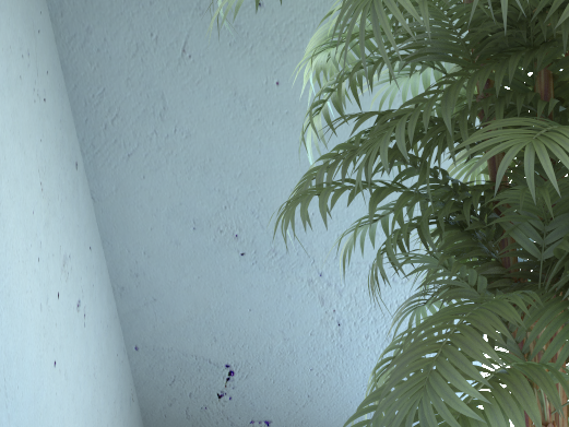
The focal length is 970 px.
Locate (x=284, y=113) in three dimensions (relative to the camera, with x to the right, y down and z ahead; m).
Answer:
(0.00, -0.26, 2.52)

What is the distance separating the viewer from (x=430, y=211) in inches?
56.1

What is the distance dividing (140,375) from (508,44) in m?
2.07

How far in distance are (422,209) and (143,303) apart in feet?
5.10

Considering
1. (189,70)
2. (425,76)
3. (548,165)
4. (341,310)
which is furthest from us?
(341,310)

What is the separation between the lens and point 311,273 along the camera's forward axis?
9.40 ft

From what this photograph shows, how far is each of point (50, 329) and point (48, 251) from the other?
0.19m

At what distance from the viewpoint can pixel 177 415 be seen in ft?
10.8

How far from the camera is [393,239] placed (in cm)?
144

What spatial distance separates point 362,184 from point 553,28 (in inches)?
14.3

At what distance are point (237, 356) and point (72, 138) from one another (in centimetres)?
94

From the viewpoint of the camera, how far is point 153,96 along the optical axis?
2.51 meters

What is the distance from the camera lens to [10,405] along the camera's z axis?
2079mm

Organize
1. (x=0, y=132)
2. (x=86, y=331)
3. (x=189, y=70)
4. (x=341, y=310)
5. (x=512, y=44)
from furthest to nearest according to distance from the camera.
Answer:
(x=341, y=310), (x=86, y=331), (x=189, y=70), (x=0, y=132), (x=512, y=44)

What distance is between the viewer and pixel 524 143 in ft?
3.58

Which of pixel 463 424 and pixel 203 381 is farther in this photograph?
pixel 203 381

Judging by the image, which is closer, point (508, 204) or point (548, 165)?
point (548, 165)

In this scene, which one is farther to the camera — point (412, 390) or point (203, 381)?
point (203, 381)

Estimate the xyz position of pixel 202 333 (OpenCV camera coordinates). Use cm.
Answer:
(-25, 37, 304)

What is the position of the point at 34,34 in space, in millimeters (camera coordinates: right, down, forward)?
(-589, -422, 2262)

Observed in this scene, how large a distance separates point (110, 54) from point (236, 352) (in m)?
1.10

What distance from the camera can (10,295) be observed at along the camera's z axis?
209 centimetres

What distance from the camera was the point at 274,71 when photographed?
245cm
